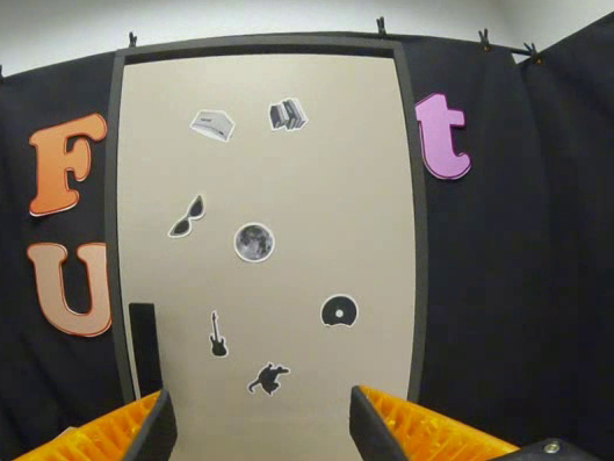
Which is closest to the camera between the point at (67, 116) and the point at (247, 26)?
the point at (67, 116)
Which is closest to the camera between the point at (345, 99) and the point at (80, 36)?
the point at (345, 99)
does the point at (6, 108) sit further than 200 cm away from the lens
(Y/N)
N
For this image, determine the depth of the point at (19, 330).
roughly 87.4 cm
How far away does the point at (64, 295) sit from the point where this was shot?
roughly 87.9 cm
